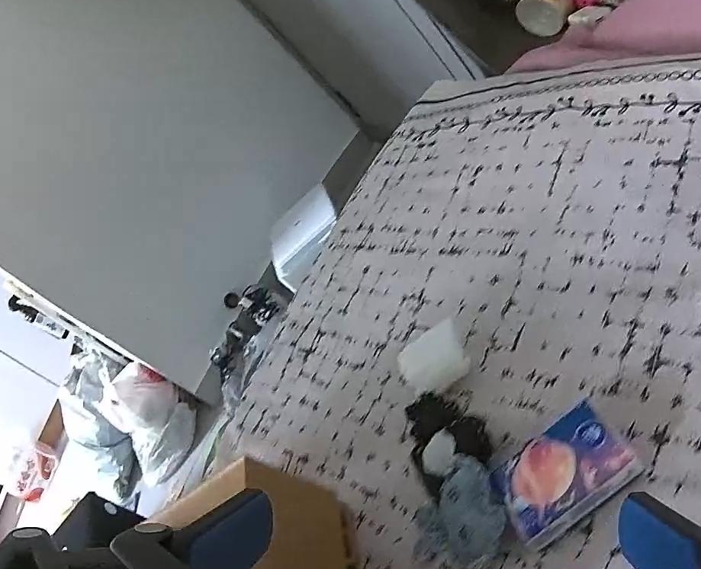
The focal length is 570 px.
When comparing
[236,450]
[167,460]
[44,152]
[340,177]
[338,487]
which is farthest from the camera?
[340,177]

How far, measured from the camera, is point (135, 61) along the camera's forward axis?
49.74 inches

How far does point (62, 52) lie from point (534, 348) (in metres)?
1.289

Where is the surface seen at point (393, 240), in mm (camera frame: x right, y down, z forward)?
(37, -39, 499)

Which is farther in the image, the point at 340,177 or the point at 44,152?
the point at 340,177

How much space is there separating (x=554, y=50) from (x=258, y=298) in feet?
3.214

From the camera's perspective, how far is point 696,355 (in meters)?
0.260

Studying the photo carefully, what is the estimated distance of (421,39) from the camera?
1238 millimetres

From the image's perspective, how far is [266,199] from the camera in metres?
1.529

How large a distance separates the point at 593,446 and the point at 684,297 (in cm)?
10.4

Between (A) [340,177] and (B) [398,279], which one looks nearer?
(B) [398,279]

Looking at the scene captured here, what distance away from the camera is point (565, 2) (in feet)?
1.947

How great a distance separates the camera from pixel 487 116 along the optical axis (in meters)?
0.507

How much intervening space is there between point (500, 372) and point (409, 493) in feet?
0.321

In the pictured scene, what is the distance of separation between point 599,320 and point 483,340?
0.279 ft

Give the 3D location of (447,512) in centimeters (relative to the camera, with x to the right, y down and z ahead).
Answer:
(5.2, 12.5, 29.4)

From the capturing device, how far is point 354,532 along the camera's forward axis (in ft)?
1.177

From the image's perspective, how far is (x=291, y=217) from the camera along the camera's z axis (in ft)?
4.829

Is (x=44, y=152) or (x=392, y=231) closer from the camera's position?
(x=392, y=231)

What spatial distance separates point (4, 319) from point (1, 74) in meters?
1.379

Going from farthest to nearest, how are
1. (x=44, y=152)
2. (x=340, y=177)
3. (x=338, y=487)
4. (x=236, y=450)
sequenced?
(x=340, y=177) → (x=44, y=152) → (x=236, y=450) → (x=338, y=487)

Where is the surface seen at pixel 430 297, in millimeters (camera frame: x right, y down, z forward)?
(61, 10, 432)

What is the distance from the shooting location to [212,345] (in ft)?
4.822
